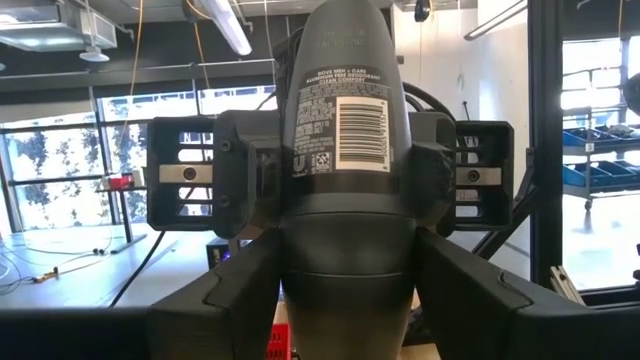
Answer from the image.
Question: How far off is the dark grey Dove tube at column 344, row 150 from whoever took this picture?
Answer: Approx. 0.10 meters

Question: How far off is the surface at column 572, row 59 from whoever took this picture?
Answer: Approx. 3.70 meters

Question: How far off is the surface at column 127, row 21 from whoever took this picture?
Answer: Approx. 4.31 meters

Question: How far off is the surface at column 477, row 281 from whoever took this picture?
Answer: Approx. 0.07 meters

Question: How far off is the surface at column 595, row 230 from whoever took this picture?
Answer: Approx. 3.21 meters

